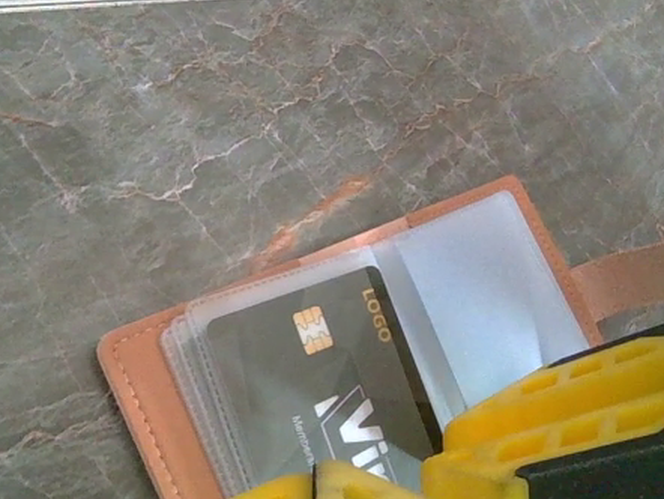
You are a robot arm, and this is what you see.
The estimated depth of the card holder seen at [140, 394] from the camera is 135 millimetres.
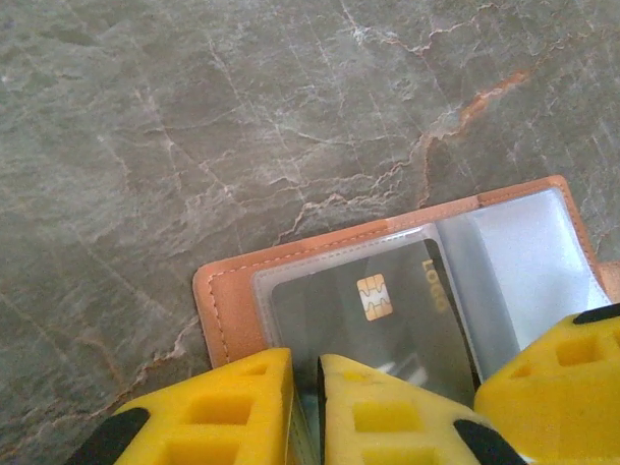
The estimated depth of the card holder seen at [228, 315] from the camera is 94 millimetres.
